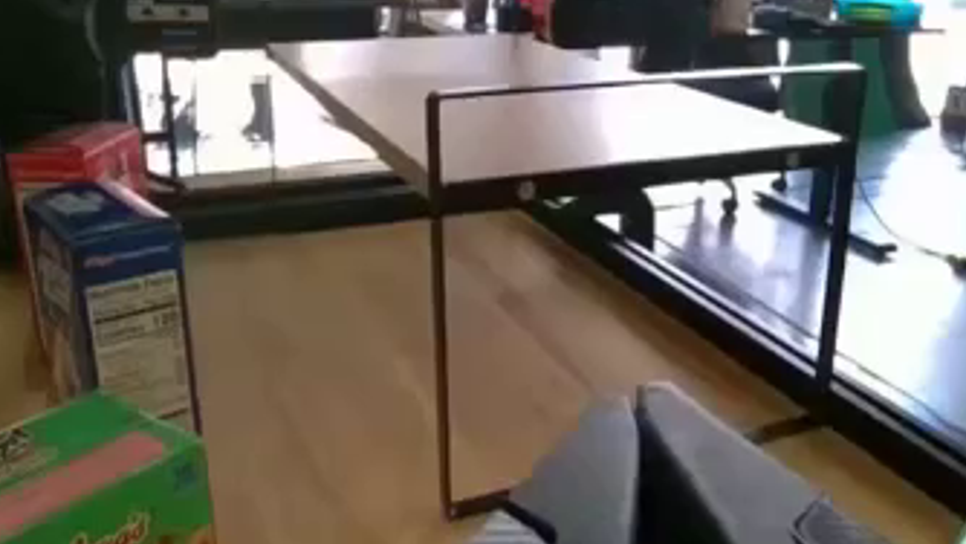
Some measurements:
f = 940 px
find the forward offset of the green cereal box seen at x=59, y=507 from the fingertips along the approach axis
Use mm. Tell me briefly.
Still 74 millimetres.

Is the green cereal box seen at x=59, y=507 found on the right side of the jaws from the camera's view?
No.

To aim at the green cereal box seen at x=59, y=507, must I shift up or down in what my camera sees? Answer in a sentence.
Shift down, then it points at the green cereal box seen at x=59, y=507.

